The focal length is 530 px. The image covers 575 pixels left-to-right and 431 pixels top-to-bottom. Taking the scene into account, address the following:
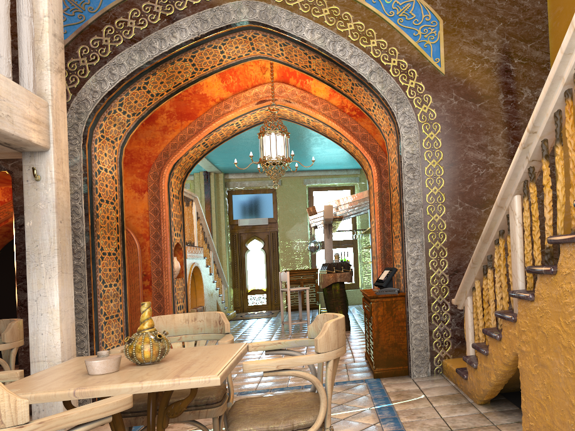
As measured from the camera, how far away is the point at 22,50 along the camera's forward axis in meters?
4.44

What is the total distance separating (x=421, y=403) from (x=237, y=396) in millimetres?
2230

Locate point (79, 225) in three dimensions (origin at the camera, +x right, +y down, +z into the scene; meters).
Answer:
(-2.23, 0.13, 6.62)

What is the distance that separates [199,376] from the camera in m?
2.60

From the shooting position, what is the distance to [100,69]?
6.76 metres

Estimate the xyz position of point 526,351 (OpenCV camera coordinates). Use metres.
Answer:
(1.70, 0.98, 3.52)

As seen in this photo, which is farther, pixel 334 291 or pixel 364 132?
pixel 334 291

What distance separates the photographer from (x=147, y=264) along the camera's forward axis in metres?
9.89

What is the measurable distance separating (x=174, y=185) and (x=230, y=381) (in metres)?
6.77

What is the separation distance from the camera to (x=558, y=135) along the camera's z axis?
312 centimetres

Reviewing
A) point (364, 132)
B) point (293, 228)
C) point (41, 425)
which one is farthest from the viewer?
point (293, 228)

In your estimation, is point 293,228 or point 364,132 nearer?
point 364,132

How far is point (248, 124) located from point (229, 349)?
788 cm

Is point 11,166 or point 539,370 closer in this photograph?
point 539,370

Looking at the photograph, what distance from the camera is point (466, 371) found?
5294mm

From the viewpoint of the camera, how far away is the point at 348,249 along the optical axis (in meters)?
17.5

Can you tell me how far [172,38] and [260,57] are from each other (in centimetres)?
146

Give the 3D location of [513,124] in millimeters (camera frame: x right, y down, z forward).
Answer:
(2843, -1196, 6518)

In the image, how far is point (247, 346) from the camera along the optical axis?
3.52 metres

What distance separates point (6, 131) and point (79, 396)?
85.0 inches

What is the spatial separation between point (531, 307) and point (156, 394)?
244cm

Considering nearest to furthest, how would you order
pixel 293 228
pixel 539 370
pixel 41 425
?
1. pixel 41 425
2. pixel 539 370
3. pixel 293 228

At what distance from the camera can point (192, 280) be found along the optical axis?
40.2ft
